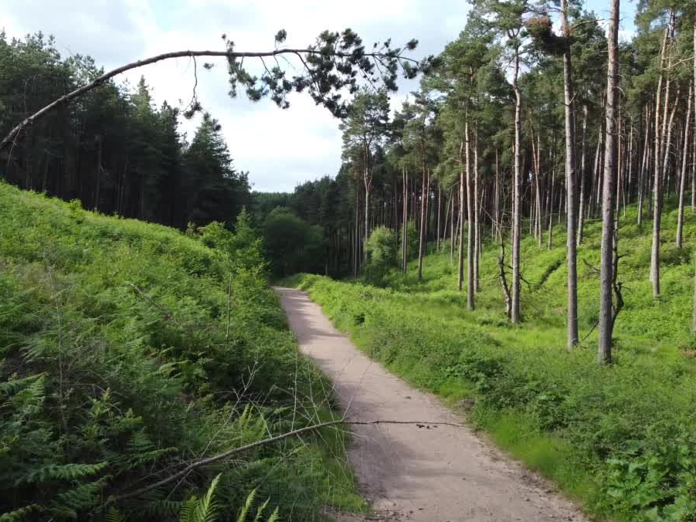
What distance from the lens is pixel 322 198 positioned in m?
77.6

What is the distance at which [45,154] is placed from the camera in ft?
122

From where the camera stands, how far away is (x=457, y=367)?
11.9m

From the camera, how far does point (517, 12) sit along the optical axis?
16.1 meters

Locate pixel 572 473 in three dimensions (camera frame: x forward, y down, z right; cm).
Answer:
(741, 293, 306)

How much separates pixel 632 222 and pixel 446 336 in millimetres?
28712

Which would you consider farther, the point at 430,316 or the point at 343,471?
the point at 430,316

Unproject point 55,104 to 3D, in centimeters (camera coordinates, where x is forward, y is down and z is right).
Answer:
(471, -150, -280)

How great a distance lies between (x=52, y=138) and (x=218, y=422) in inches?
1663

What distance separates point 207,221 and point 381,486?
53.4m

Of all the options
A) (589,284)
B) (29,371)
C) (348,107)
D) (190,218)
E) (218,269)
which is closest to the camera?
(29,371)

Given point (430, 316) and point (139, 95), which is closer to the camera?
point (430, 316)

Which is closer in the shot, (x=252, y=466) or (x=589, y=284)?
(x=252, y=466)

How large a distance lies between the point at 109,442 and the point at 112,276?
6.78 metres

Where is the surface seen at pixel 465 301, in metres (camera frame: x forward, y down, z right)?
(28.78, 2.20, 6.32)

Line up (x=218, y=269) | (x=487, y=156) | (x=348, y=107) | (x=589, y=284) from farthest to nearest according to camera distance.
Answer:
(x=487, y=156), (x=589, y=284), (x=218, y=269), (x=348, y=107)

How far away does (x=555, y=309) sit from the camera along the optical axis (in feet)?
87.5

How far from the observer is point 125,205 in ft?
171

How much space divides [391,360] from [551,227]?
2992 centimetres

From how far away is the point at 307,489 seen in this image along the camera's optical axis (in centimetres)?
436

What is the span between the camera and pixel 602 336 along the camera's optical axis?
12787 millimetres

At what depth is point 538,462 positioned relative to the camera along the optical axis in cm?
798

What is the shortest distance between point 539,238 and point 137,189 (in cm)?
3957
